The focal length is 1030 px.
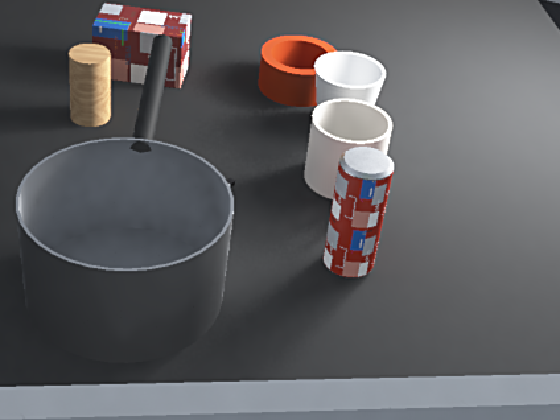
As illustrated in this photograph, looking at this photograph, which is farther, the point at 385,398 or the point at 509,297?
the point at 509,297

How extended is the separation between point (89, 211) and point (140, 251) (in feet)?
0.221

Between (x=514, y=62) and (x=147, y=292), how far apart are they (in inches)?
30.84

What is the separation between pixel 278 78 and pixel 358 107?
15.2 centimetres

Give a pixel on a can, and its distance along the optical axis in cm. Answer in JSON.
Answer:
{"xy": [357, 211], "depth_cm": 100.4}

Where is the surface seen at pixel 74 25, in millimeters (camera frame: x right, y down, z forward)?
(-288, -258, 1425)

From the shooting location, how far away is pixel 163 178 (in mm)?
1041

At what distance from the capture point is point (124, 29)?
1.275 m

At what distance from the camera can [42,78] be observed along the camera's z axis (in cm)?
130.7

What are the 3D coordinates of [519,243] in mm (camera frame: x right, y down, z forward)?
(263, 37, 1137)

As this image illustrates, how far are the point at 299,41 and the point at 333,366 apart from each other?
1.775 ft

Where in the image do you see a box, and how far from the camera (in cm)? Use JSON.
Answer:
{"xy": [136, 40], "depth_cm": 128.2}

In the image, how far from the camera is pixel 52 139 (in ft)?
3.947

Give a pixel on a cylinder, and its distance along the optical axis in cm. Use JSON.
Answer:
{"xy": [89, 85], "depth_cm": 119.5}

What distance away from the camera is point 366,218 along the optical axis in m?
1.009

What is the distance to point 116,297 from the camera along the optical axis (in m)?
0.884

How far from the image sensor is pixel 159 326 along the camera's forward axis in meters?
0.919

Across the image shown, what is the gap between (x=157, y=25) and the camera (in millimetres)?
1291
